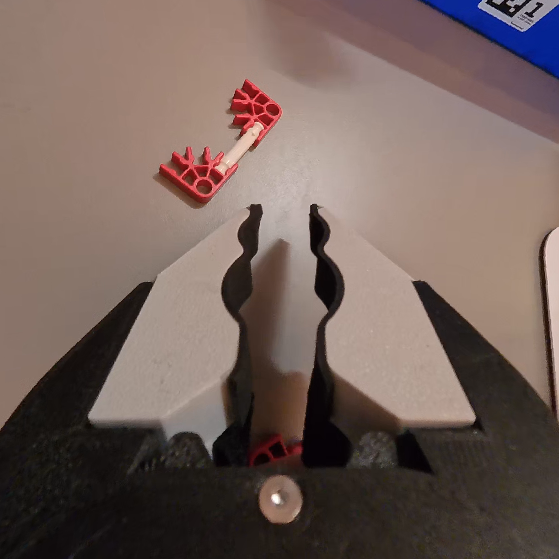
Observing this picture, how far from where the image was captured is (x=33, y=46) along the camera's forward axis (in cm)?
14.2

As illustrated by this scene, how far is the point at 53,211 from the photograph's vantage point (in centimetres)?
13.6

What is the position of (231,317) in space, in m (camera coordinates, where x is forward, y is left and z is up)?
(0.084, 0.011, -0.008)

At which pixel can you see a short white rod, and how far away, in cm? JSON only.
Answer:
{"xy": [240, 150], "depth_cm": 15.9}

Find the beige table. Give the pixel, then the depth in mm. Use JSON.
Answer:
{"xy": [83, 43], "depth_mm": 149}

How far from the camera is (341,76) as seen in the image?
19.3 cm

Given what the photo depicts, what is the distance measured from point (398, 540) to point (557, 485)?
0.028 meters

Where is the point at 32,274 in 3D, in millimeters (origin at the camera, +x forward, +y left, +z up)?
(130, 86, 3)

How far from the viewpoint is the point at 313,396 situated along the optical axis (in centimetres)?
15.7

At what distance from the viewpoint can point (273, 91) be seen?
0.177 meters

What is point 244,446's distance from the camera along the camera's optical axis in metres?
0.145

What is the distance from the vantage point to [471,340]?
7.9 centimetres

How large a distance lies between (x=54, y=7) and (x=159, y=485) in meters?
0.189

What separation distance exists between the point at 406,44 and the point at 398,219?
11.9 cm

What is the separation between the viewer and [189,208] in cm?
15.3
